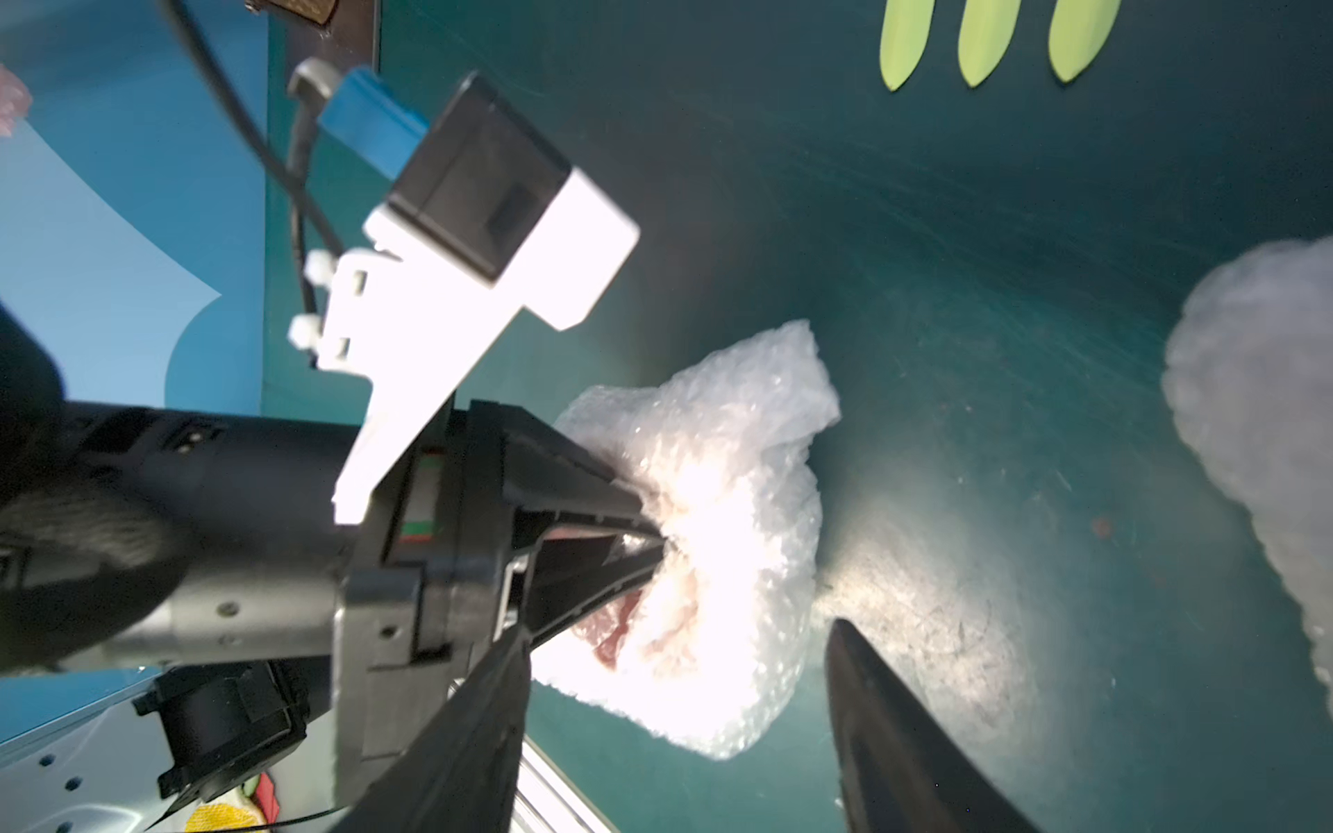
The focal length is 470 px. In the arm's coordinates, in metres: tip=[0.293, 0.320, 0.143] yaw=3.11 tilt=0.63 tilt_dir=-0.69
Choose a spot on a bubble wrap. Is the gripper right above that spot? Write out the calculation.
Bubble wrap: pixel (687, 654)
Where the gripper would land: (756, 567)
Gap right in the picture ≈ -0.018 m
Gap up in the picture ≈ -0.027 m
Picture right, in the arm's axes = (cos(yaw), sin(yaw)) = (cos(3.11), sin(3.11)) = (-1.000, 0.032)
Picture up, in the arm's axes = (-sin(yaw), cos(yaw)) = (-0.032, -1.000)
Move = gap right × picture right + gap up × picture up = -0.018 × (-1.000, 0.032) + (-0.027) × (-0.032, -1.000) = (0.019, 0.026) m
Goal = tip + move = (0.293, 0.320) + (0.019, 0.026) = (0.312, 0.346) m
Distance to move = √(0.019² + 0.026²) = 0.032 m
Lined up (within 0.02 m)? 0.032 ≥ 0.02, so no
